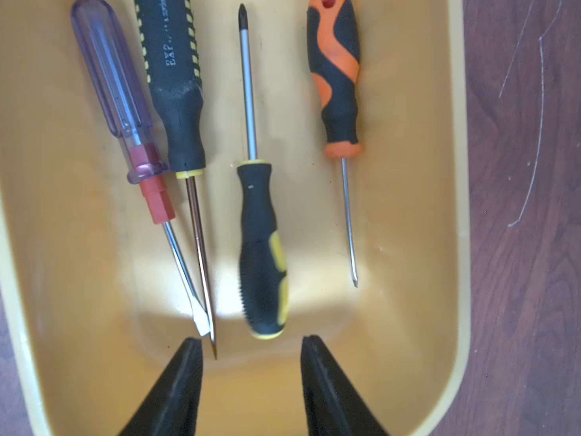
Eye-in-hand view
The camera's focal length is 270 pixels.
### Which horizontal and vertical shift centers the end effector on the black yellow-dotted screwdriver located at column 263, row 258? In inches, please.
right: 0.1 inches; up: 0.3 inches

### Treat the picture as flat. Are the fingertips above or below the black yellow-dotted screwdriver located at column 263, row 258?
below

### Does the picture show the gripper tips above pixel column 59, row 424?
yes

